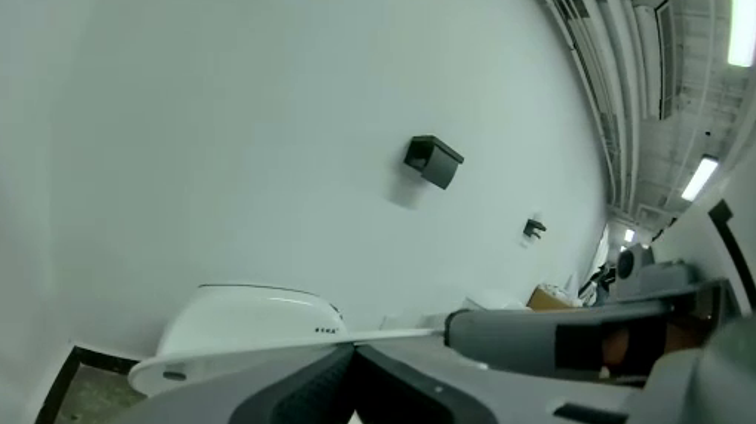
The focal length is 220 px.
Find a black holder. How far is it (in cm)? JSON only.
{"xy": [430, 156], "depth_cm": 64.7}
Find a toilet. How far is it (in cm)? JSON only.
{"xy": [229, 326], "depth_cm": 36.0}
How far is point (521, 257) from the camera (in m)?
1.34
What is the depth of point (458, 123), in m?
0.77
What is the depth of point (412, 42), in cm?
59.1
